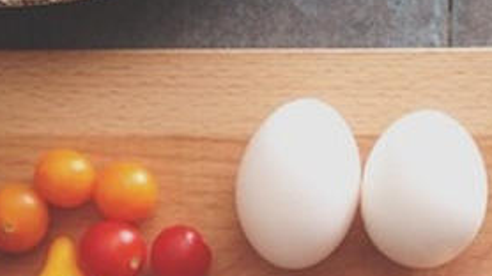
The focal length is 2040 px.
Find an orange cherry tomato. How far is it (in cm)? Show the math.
Location: (15, 218)
Edge pixels: (11, 253), (20, 184)
Size in pixels = sqrt((20 - 11)**2 + (253 - 184)**2) = 70 px
Actual size ~ 2.4 cm
Distance = focal length * actual size / size in pixels = 2040 * 2.4 / 70 = 69.9 cm
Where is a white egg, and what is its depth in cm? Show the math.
Location: (298, 184)
Edge pixels: (285, 266), (314, 98)
Size in pixels = sqrt((314 - 285)**2 + (266 - 98)**2) = 170 px
Actual size ~ 5.7 cm
Distance = focal length * actual size / size in pixels = 2040 * 5.7 / 170 = 68.4 cm
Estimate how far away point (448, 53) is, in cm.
71.7
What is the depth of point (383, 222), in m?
0.688
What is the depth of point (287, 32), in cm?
74.2
